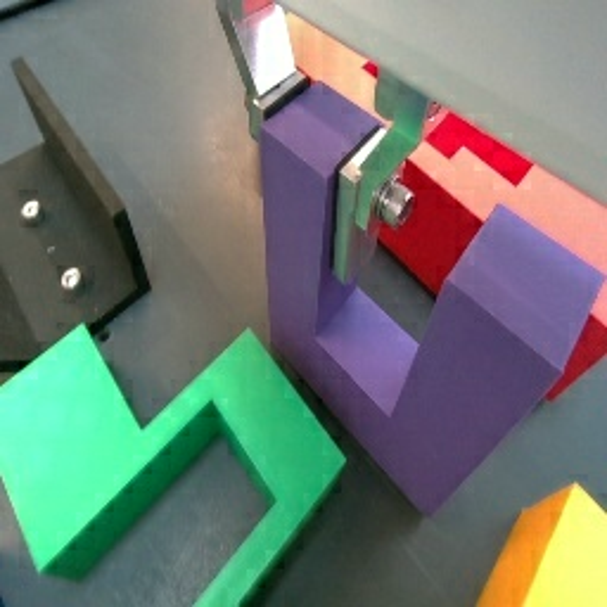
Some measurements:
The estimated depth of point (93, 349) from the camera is 15.9 centimeters.
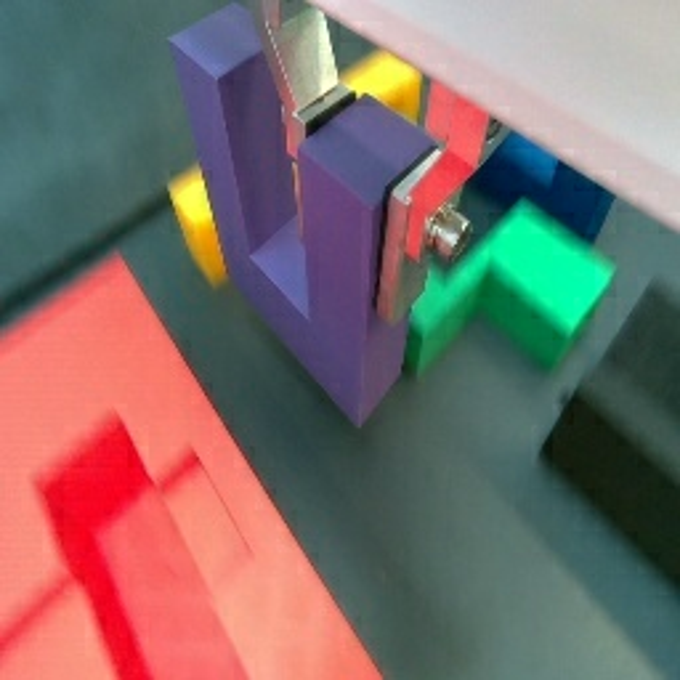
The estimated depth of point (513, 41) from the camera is 6.1 centimeters.
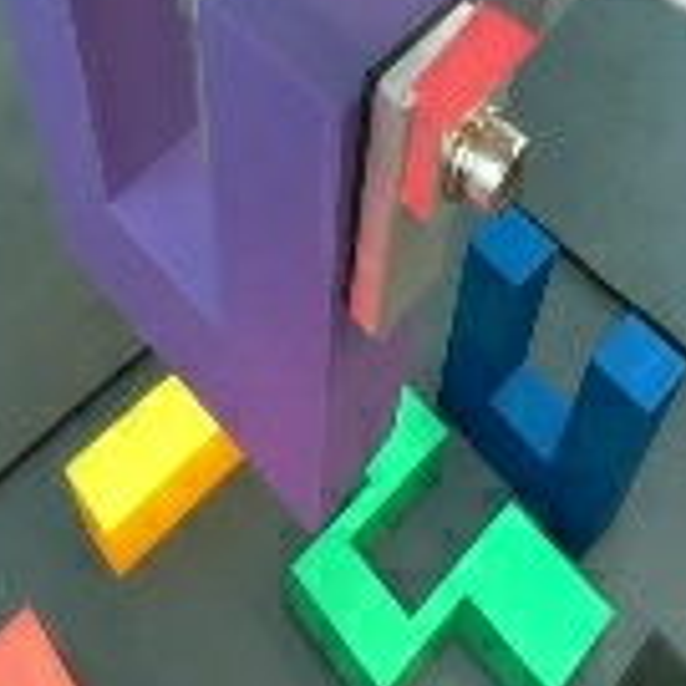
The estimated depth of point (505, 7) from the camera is 12.5 centimeters.
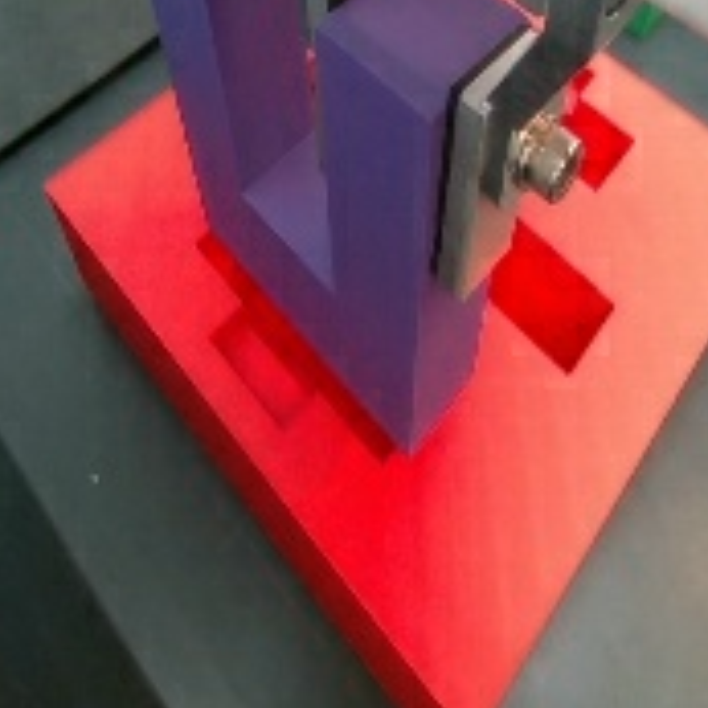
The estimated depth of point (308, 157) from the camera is 21.6 centimeters.
